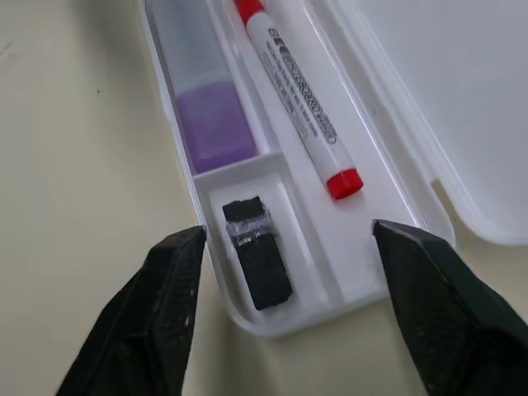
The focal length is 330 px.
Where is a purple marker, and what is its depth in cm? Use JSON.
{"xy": [217, 123], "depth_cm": 14.0}
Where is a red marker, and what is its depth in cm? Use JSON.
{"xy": [294, 91], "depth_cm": 13.7}
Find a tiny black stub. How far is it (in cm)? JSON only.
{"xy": [257, 251], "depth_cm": 11.3}
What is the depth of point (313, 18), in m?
0.163
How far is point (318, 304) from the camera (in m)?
0.117
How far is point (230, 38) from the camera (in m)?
0.159
